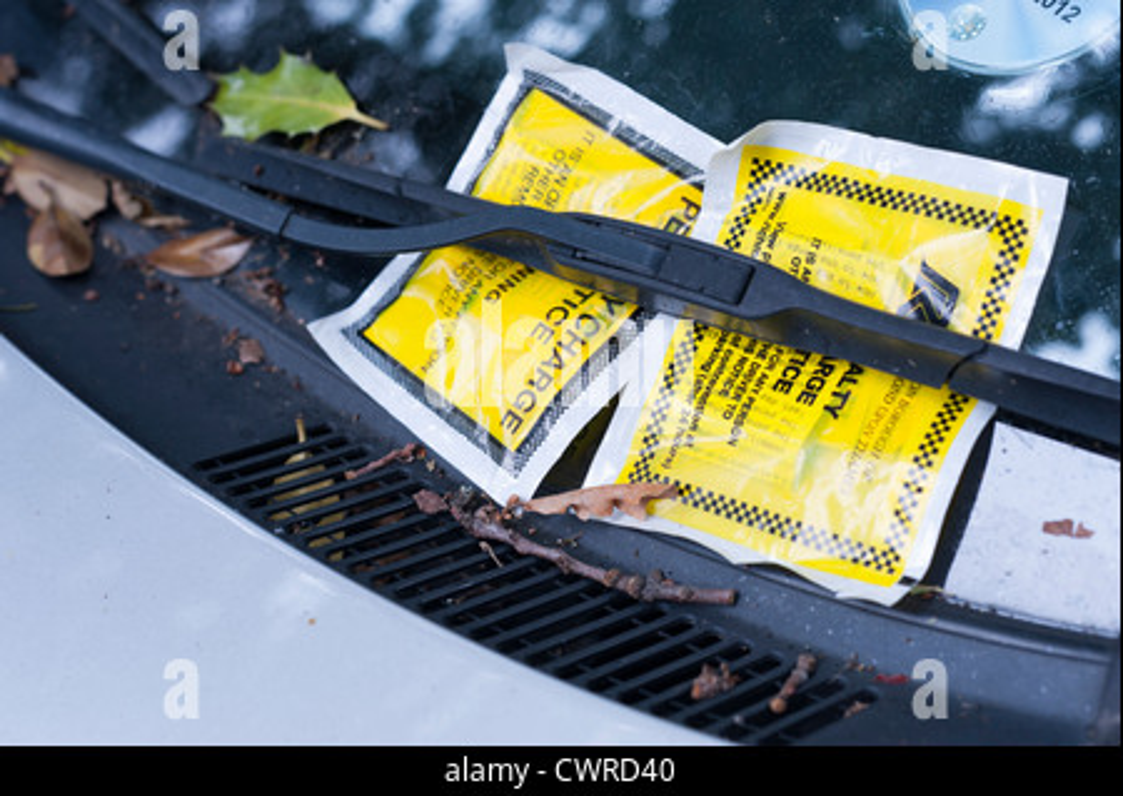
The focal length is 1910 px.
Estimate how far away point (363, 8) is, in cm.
77.9
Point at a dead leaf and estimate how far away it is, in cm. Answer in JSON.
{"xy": [600, 500], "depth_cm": 67.4}
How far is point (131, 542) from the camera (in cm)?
63.9
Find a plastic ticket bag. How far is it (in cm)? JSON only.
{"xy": [819, 412], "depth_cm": 65.3}
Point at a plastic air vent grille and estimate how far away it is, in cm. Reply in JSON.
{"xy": [515, 592], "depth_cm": 65.5}
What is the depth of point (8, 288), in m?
0.772
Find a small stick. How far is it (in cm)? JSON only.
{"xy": [567, 562], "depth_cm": 66.7}
